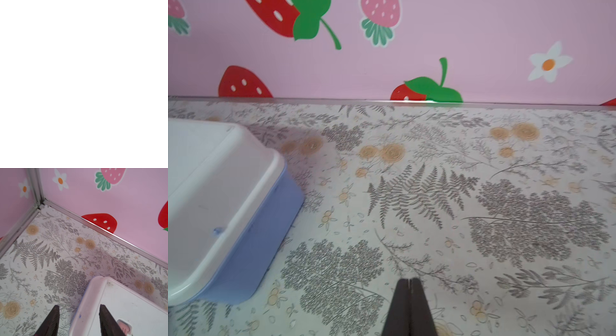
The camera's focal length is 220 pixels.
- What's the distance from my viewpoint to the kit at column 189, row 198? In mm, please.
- 196 mm
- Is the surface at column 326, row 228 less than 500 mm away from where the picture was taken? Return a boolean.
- true
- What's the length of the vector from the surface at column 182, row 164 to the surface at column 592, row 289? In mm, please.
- 408 mm
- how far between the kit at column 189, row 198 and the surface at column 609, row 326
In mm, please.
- 382 mm
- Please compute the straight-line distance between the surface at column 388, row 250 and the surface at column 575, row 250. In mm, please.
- 207 mm
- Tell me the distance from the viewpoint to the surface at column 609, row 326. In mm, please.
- 178 mm
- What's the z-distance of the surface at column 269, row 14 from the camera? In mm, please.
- 398 mm
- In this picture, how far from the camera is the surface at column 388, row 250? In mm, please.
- 256 mm
